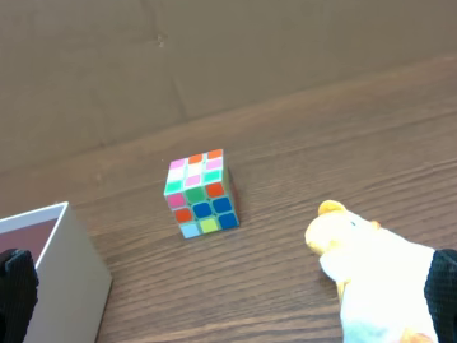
which direction should the robot hand go, and how much, to face the duck at 376,277 straight on
(Unit: centimeters)
8.5 cm right, then 10.7 cm down
How far do I shift left or right to line up with the cube at 200,194, in centimeters?
2.4 cm left
Going 8 cm along the direction the fingers point: short of the duck at 376,277 still? Reply YES or NO.
YES
10 cm forward along the gripper axis — would that still leave it short of the cube at 200,194? Reply YES or NO.
YES
